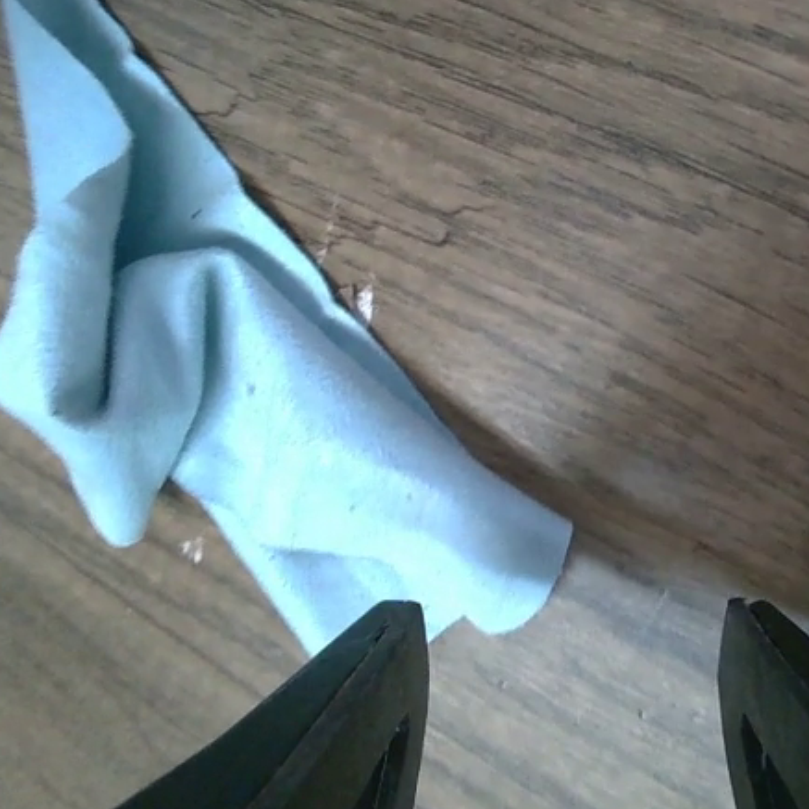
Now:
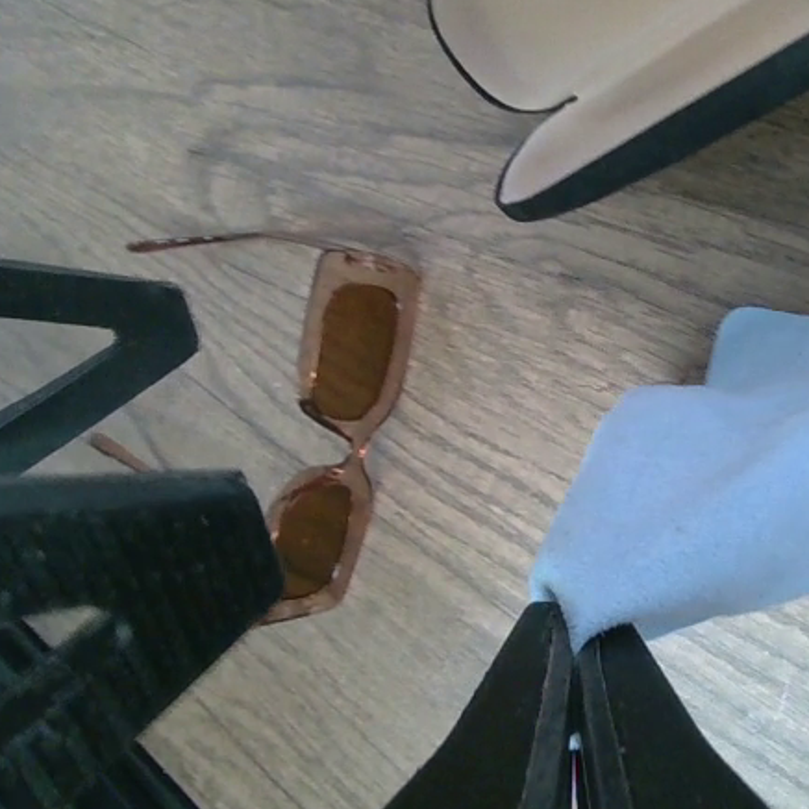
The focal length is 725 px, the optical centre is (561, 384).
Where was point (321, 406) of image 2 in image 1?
out of view
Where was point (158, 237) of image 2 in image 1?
out of view
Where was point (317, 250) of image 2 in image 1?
out of view
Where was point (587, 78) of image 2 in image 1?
out of view
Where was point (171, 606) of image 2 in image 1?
on the gripper
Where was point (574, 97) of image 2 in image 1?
out of view
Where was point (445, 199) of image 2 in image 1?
out of view
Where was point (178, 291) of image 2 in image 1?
moved
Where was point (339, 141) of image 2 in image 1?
out of view
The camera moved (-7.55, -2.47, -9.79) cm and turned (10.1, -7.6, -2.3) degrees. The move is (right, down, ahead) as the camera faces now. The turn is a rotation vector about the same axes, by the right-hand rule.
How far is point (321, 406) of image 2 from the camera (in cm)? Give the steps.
Same point in image 1: out of view, so can't triangulate
Depth ≈ 25.6 cm
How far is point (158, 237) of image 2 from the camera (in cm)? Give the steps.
Same point in image 1: out of view, so can't triangulate
Depth ≈ 34.7 cm
